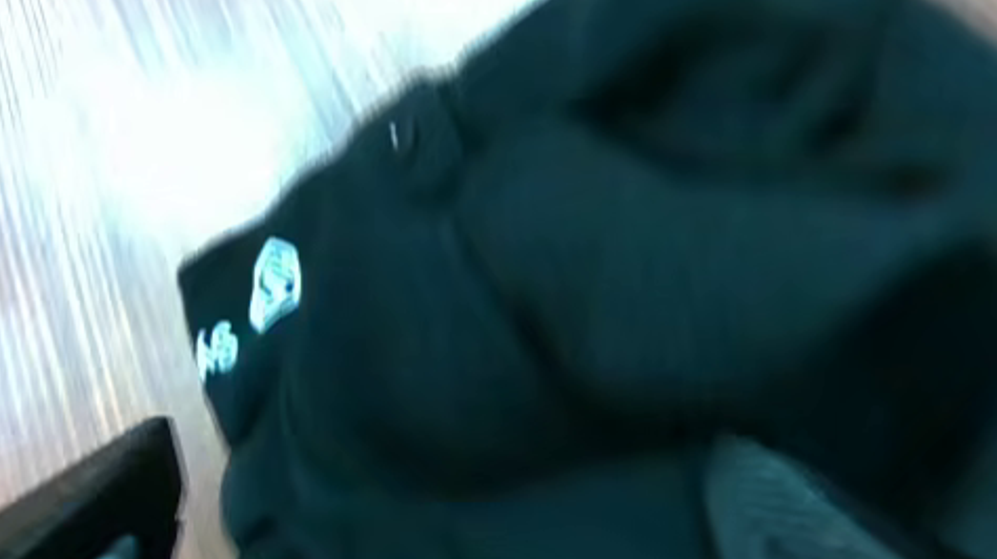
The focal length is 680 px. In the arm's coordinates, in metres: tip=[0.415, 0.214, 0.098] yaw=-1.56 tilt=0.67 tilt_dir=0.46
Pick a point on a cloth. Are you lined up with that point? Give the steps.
Cloth: at (741, 215)
Where the gripper would land if lowered vertically: (559, 402)
Gap right in the image ~ 0.042 m
Gap up in the image ~ 0.043 m
Image right, in the arm's axes = (cos(yaw), sin(yaw)) = (cos(-1.56), sin(-1.56)) = (0.011, -1.000)
Image up, in the arm's axes = (-sin(yaw), cos(yaw)) = (1.000, 0.011)
Move = gap right * image right + gap up * image up = 0.042 * (0.011, -1.000) + 0.043 * (1.000, 0.011) = (0.043, -0.042) m
Goal = tip + move = (0.415, 0.214) + (0.043, -0.042) = (0.458, 0.172) m
Distance to move = sqrt(0.043**2 + (-0.042)**2) = 0.060 m
Lined up (within 0.02 m)? 0.060 >= 0.02, so no
